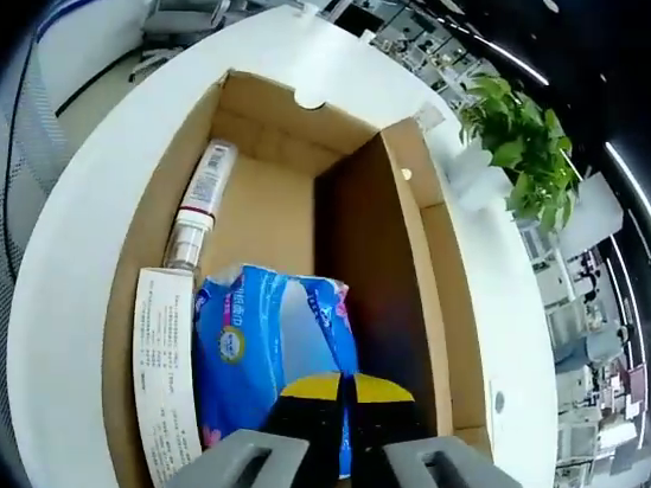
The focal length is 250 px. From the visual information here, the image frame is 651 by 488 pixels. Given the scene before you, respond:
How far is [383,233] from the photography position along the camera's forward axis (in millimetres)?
181

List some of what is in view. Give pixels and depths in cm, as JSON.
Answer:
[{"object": "blue pack", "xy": [269, 350], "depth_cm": 11.2}]

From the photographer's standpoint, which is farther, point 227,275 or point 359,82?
point 359,82

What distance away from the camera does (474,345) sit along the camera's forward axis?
0.735 ft

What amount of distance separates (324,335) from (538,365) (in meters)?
0.696

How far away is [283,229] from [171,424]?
0.179m

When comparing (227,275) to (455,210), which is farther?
(455,210)

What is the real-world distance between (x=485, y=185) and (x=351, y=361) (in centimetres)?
50.5

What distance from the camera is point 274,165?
25.2 centimetres

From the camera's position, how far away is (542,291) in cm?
203.2

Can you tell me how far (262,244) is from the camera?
0.670 feet

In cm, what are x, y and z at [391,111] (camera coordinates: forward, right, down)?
(55.2, 15.9, -33.5)

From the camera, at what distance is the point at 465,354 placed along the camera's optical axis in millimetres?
225

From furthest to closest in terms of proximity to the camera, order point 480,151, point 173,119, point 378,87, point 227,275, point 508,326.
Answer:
1. point 378,87
2. point 480,151
3. point 508,326
4. point 173,119
5. point 227,275

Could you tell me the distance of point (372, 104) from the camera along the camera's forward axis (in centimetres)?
50.2

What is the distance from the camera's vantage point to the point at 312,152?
0.243 metres

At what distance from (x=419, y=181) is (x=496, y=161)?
0.613 ft

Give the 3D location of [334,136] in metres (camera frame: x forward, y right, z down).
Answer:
(0.226, 0.008, -0.103)
